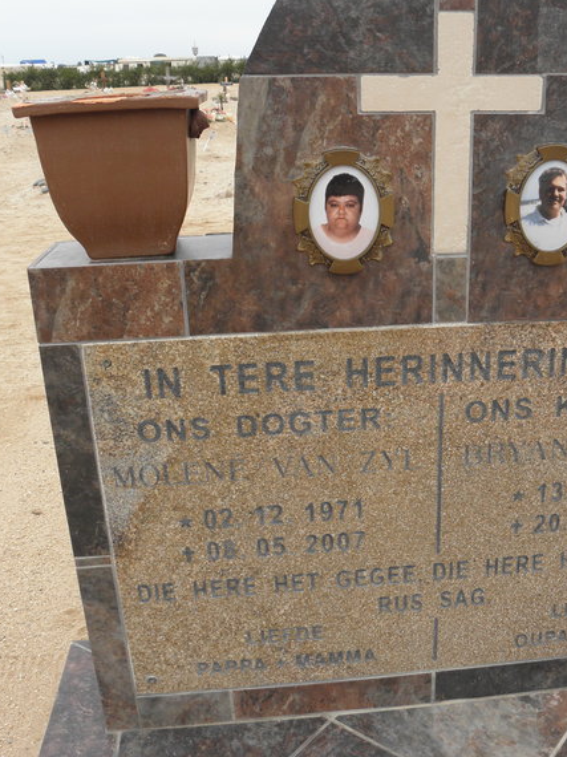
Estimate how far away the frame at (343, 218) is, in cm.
104.0
